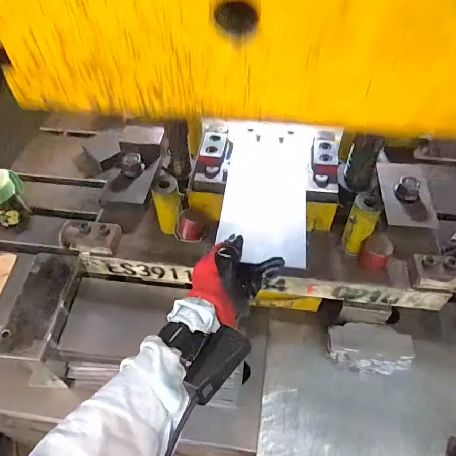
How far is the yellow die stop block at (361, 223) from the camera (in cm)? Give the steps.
Opposite edges: (373, 192), (349, 255)
Actual size: about 10.1 cm
Apparent size = sqrt((373 - 349)^2 + (255 - 192)^2) = 67 px
Focal length: about 370 px
Distance from the camera = focal length * actual size / apparent size = 370 * 10.1 / 67 = 55.8 cm
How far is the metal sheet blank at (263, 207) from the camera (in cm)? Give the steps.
Opposite edges: (254, 130), (254, 262)
Actual size: about 20.2 cm
Apparent size = 262 - 130 = 132 px
Distance from the camera = focal length * actual size / apparent size = 370 * 20.2 / 132 = 56.6 cm
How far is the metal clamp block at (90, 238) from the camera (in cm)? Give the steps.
Opposite edges: (59, 233), (120, 240)
Actual size: about 9.8 cm
Apparent size = sqrt((120 - 59)^2 + (240 - 233)^2) = 61 px
Distance from the camera = focal length * actual size / apparent size = 370 * 9.8 / 61 = 59.4 cm
